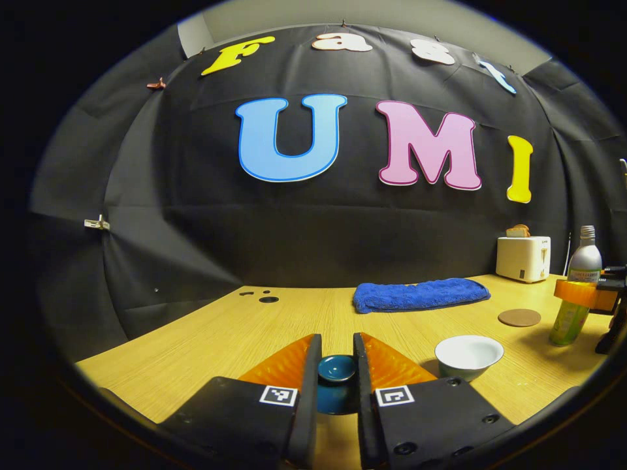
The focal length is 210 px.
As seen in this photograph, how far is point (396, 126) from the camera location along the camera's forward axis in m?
0.516

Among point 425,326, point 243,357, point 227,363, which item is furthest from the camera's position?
point 425,326

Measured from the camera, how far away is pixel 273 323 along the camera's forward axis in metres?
0.378

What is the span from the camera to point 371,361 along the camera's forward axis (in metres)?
0.092

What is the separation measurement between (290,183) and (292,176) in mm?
25

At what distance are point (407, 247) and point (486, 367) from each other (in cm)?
49.8

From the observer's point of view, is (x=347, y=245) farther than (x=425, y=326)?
Yes

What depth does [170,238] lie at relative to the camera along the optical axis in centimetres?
59.2

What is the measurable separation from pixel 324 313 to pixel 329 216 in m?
0.296

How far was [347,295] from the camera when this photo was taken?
56.7 centimetres

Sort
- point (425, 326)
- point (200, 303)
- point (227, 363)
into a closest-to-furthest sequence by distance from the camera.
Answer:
point (227, 363) < point (425, 326) < point (200, 303)

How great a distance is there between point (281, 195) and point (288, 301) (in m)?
0.332

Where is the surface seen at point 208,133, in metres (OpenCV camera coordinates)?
(-0.351, -0.372, 0.547)

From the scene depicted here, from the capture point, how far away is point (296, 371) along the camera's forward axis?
0.087 meters

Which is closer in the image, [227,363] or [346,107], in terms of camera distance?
[227,363]

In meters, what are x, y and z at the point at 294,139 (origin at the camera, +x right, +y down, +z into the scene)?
(-0.060, -0.311, 0.544)

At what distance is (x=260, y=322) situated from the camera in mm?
381

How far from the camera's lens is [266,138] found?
0.541 meters

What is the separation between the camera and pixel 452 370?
12.5 centimetres

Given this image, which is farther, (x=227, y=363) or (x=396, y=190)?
(x=396, y=190)

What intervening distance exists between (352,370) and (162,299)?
69.6 cm

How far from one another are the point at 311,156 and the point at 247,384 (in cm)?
57.9

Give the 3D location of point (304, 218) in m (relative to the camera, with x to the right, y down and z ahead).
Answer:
(-0.025, -0.053, 0.589)
